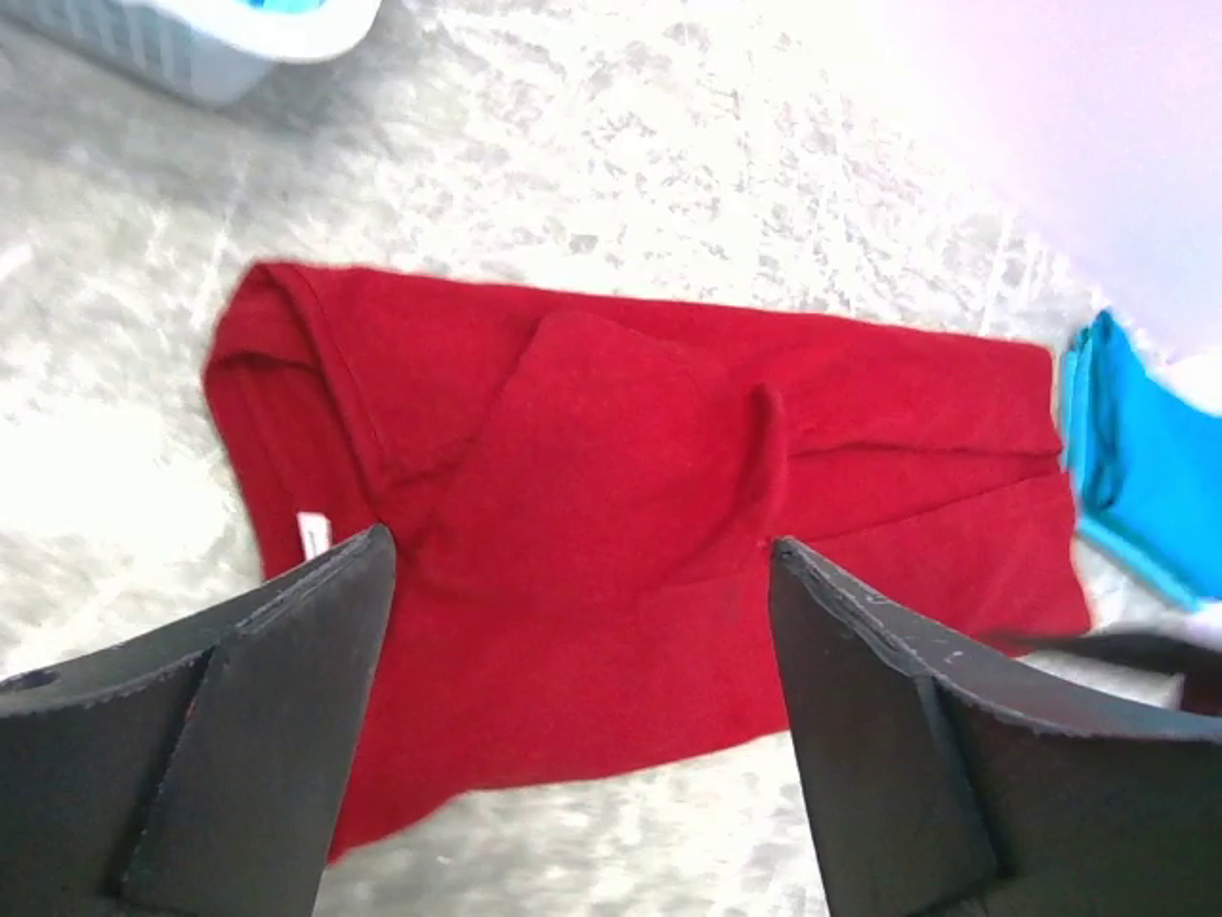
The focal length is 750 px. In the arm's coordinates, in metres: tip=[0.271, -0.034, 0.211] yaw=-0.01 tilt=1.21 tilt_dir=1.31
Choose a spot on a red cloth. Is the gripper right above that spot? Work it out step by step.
Red cloth: at (583, 467)
Spot straight below the gripper: (326, 600)
Error right in the image: about 0.116 m
Error up in the image: about 0.072 m
Image right, in the arm's axes = (cos(yaw), sin(yaw)) = (cos(-0.01), sin(-0.01)) = (1.000, -0.010)
Image up, in the arm's axes = (-sin(yaw), cos(yaw)) = (0.010, 1.000)
Move = error right * image right + error up * image up = 0.116 * (1.000, -0.010) + 0.072 * (0.010, 1.000) = (0.117, 0.071) m
New position = tip + move = (0.271, -0.034) + (0.117, 0.071) = (0.388, 0.037) m
Length of the move = sqrt(0.117^2 + 0.071^2) = 0.137 m
Lined up (within 0.02 m)? 0.137 >= 0.02, so no
